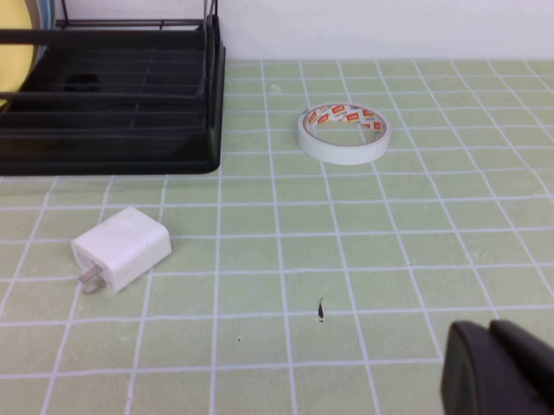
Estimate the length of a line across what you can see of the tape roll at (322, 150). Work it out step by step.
Actual span ≈ 8.9 cm
Edge pixels: (298, 132), (390, 136)
Span in pixels = √((390 − 298)² + (136 − 132)²) = 92 px
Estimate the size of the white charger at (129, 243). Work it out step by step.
Actual span ≈ 6.3 cm
Edge pixels: (82, 274), (160, 224)
Span in pixels = √((160 − 82)² + (274 − 224)²) = 93 px
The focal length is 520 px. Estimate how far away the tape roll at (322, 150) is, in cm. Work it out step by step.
Depth = focal length × actual span / span in pixels = 520 × 8.9 / 92 = 50.3 cm
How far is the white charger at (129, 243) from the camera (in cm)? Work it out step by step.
Depth = focal length × actual span / span in pixels = 520 × 6.3 / 93 = 35.2 cm
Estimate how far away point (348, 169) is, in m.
0.50
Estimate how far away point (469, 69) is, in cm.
66.4
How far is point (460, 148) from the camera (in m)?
0.53
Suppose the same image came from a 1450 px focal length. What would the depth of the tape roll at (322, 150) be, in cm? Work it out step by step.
Depth = focal length × actual span / span in pixels = 1450 × 8.9 / 92 = 140.3 cm
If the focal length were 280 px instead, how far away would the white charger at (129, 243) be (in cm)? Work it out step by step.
Depth = focal length × actual span / span in pixels = 280 × 6.3 / 93 = 19.0 cm
